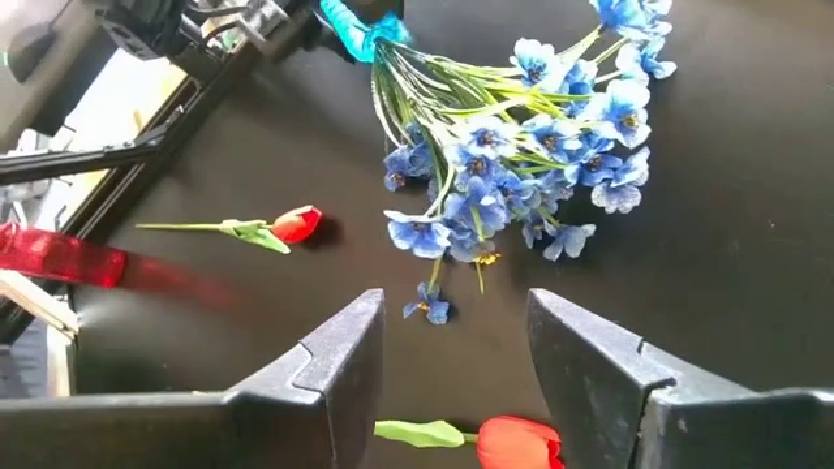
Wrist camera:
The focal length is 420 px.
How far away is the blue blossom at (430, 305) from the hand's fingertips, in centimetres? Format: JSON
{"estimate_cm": 20.6}
